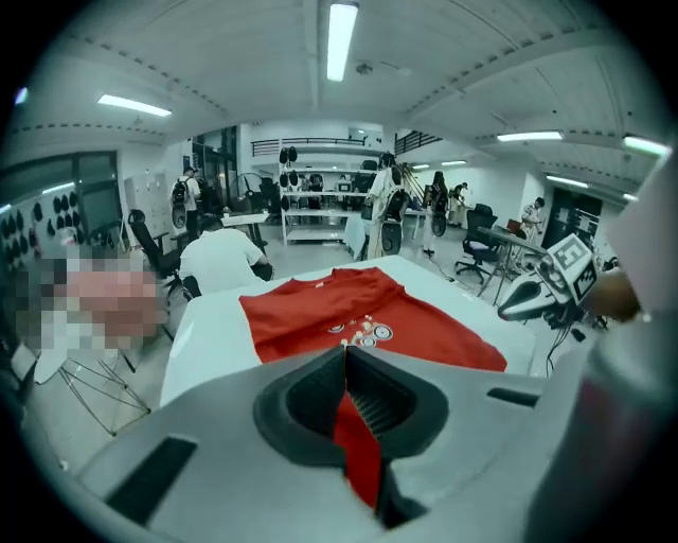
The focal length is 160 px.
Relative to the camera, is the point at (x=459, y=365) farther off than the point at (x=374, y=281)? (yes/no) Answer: No.
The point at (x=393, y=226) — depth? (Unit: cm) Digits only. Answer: 196.5
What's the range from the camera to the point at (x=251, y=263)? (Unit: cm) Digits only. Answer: 104.5
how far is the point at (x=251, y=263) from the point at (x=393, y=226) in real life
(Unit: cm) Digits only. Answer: 166.9
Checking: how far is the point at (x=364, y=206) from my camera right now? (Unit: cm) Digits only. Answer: 229.4
